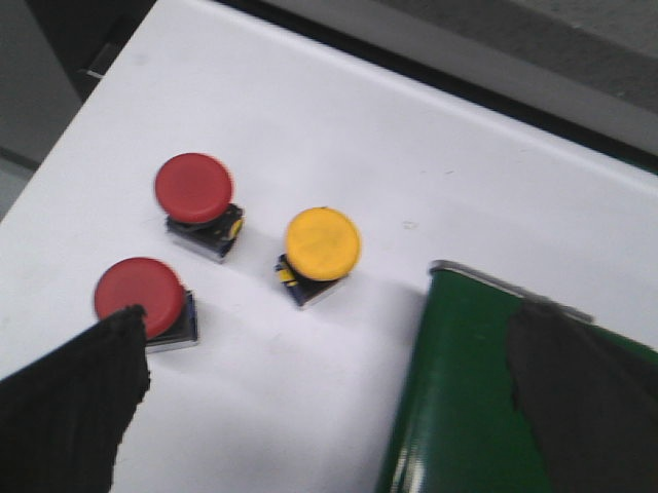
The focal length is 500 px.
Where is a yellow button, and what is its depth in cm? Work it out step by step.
Pixel: (323, 241)
Edge pixels: (286, 243), (360, 243)
Apparent span = 360 - 286 = 74 px
Actual span: about 3.6 cm
Depth = focal length * actual span / apparent span = 500 * 3.6 / 74 = 24.3 cm
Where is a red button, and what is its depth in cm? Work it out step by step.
Pixel: (192, 182)
Edge pixels: (155, 188), (232, 188)
Apparent span = 232 - 155 = 77 px
Actual span: about 3.7 cm
Depth = focal length * actual span / apparent span = 500 * 3.7 / 77 = 24.0 cm
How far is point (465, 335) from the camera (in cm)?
24.2
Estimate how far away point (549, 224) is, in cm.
35.0
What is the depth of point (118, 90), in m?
0.34
